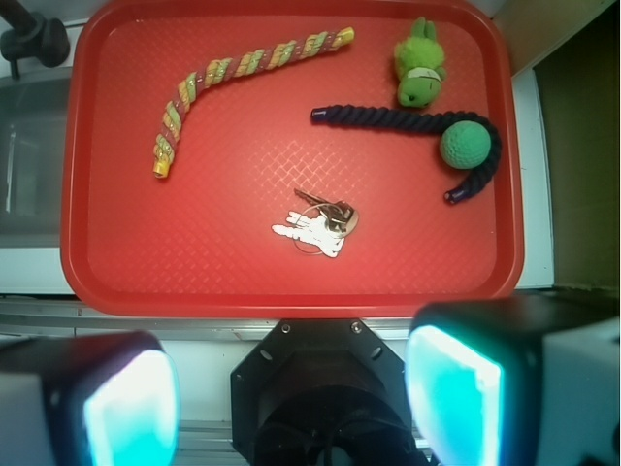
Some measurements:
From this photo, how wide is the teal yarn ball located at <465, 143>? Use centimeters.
4.2 cm
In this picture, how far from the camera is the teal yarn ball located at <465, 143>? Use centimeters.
26.1 cm
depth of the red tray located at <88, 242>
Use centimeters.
28.3 cm
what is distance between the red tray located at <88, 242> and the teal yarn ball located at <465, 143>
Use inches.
13.4 in
